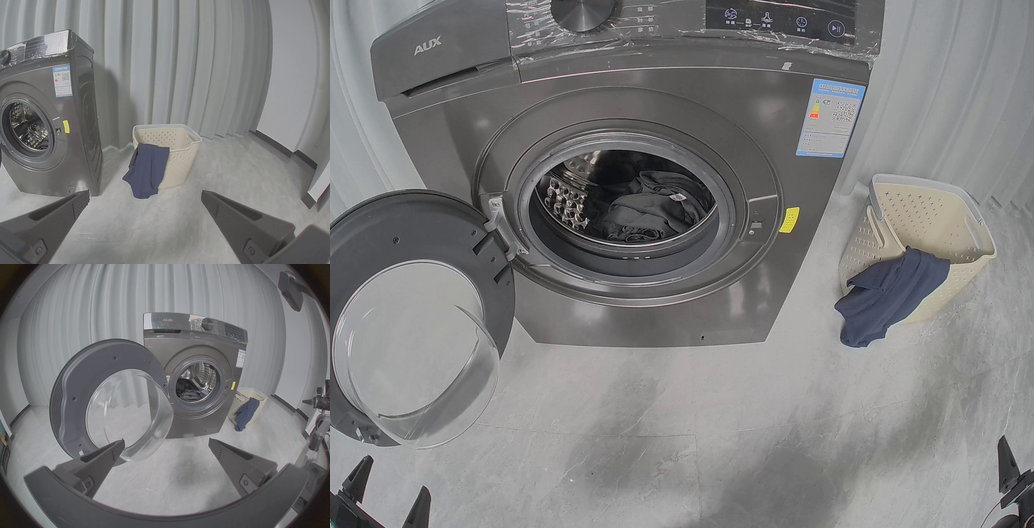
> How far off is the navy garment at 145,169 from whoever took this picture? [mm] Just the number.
583
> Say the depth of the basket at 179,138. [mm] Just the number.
903
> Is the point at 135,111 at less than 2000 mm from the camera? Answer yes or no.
Yes
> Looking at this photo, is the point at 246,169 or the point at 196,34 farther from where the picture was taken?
point at 246,169
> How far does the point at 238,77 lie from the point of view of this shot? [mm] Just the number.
1229
